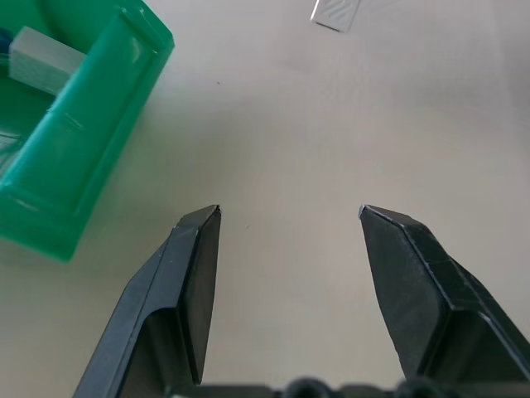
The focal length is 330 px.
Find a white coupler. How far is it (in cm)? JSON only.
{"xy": [43, 60], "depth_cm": 14.2}
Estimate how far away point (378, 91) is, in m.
0.209
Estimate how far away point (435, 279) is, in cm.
6.4
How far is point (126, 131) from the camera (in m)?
0.141
